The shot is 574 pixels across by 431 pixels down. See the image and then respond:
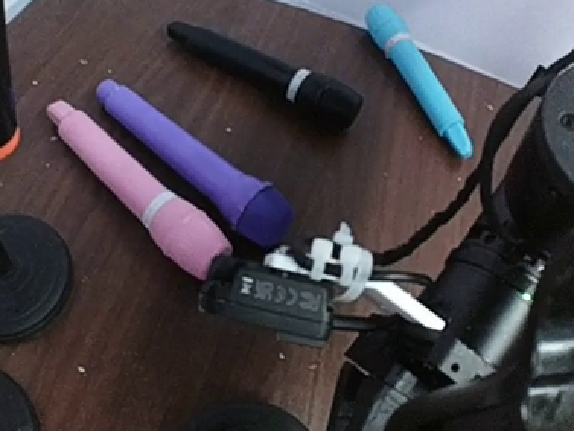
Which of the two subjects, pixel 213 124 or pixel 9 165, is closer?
pixel 9 165

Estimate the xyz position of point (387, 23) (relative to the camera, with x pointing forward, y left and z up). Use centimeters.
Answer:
(59.9, -12.3, 23.8)

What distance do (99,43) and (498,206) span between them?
48.5cm

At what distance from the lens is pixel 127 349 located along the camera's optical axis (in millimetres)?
362

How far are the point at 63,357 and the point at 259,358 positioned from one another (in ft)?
0.49

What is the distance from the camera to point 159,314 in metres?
0.38

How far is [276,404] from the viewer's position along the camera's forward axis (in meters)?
0.36

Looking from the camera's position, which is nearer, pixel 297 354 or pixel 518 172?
pixel 518 172

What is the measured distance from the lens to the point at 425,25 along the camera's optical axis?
2.209ft

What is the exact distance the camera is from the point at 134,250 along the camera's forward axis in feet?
1.34

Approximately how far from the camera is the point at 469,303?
0.20 meters

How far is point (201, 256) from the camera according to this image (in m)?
0.38

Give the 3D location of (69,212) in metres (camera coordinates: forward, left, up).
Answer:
(0.415, 0.187, 0.002)

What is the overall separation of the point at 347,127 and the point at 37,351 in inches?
14.00

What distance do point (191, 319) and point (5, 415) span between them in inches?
6.25

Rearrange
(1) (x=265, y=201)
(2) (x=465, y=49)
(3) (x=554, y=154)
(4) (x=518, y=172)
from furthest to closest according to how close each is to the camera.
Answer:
(2) (x=465, y=49), (1) (x=265, y=201), (4) (x=518, y=172), (3) (x=554, y=154)

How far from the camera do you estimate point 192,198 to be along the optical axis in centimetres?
44.7

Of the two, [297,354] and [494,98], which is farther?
[494,98]

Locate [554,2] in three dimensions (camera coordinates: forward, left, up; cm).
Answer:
(58.3, -35.7, 28.6)

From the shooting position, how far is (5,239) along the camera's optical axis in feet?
1.21

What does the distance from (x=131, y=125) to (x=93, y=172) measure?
0.06m

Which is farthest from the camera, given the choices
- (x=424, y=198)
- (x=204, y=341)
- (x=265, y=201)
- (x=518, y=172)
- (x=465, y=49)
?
(x=465, y=49)

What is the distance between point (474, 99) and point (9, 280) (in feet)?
1.80
